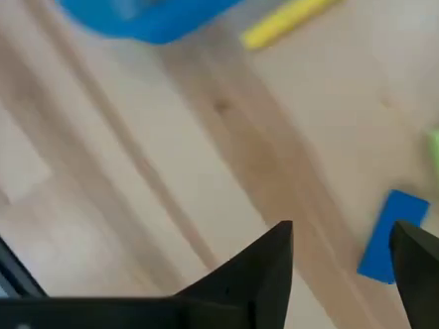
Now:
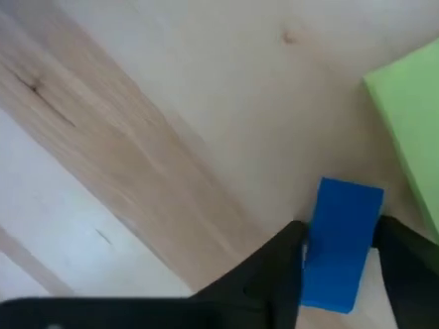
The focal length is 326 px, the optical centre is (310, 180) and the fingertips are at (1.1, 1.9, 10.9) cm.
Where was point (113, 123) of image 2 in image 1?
[266, 138]
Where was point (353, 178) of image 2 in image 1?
[409, 193]
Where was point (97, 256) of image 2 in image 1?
[228, 217]
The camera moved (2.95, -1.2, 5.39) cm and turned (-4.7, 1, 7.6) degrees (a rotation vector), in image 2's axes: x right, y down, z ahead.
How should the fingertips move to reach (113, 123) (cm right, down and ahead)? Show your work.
Same point in image 1: (266, 138)
Lens distortion: small
Corrected for the turn = (266, 138) rotated by (4.7, -1, -7.6) degrees = (253, 117)
Disparity in x = 253 - 113 = 140 px
Pixels from centre = 253 - 310 = -57 px
Depth = (focal length * move right - pixels from centre * move ahead) / disparity = (326 * 2.95 - (-57) * 5.39) / 140 = (961.7 - (-307.23)) / 140 = 1268.93 / 140 = 9.1 cm
Right of the camera = (x - centre x) * depth / focal length = (113 - 310) * 9.1 / 326 = -5.5 cm
Down from the camera = (y - centre y) * depth / focal length = (123 - 180) * 9.1 / 326 = -1.6 cm
Offset = (right, down, depth) - fingertips = (-5.5, -1.6, 9.1) - (1.1, 1.9, 10.9) = (-6.6, -3.5, -1.8) cm
Between the fingers? no
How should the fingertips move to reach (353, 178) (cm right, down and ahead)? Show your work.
Same point in image 1: (409, 193)
Lens distortion: small
Corrected for the turn = (409, 193) rotated by (4.7, -1, -7.6) degrees = (402, 154)
Disparity in x = 402 - 353 = 49 px
Pixels from centre = 402 - 310 = 92 px
Depth = (focal length * move right - pixels from centre * move ahead) / disparity = (326 * 2.95 - 92 * 5.39) / 49 = (961.7 - 495.88) / 49 = 465.82 / 49 = 9.5 cm
Right of the camera = (x - centre x) * depth / focal length = (353 - 310) * 9.5 / 326 = 1.3 cm
Down from the camera = (y - centre y) * depth / focal length = (178 - 180) * 9.5 / 326 = -0.1 cm
Offset = (right, down, depth) - fingertips = (1.3, -0.1, 9.5) - (1.1, 1.9, 10.9) = (0.2, -2.0, -1.4) cm
Between the fingers? no
